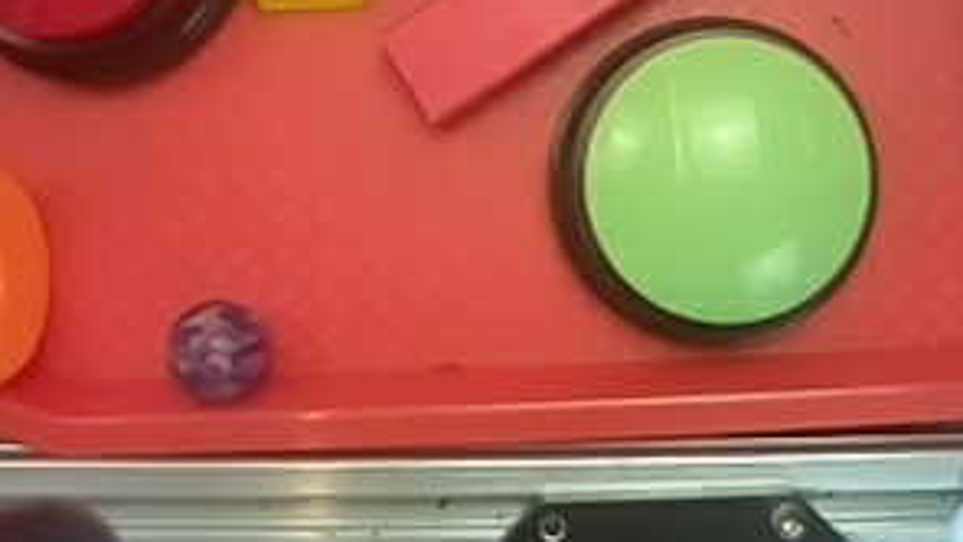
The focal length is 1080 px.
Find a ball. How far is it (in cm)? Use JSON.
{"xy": [223, 350], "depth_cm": 27.6}
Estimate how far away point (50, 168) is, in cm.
30.1
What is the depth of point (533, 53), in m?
0.289
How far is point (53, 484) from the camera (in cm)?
28.9
